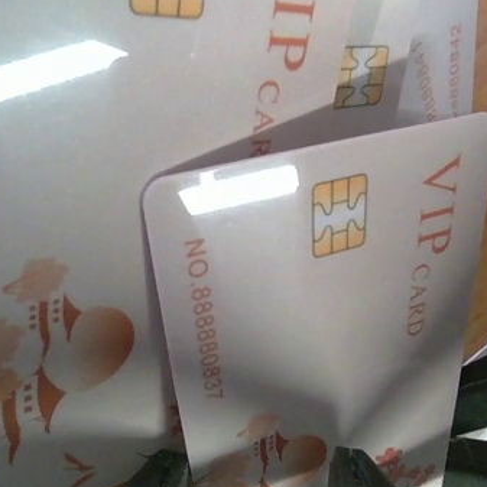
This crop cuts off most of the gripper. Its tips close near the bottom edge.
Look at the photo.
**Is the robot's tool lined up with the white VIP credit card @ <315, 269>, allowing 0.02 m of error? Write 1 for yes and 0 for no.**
0

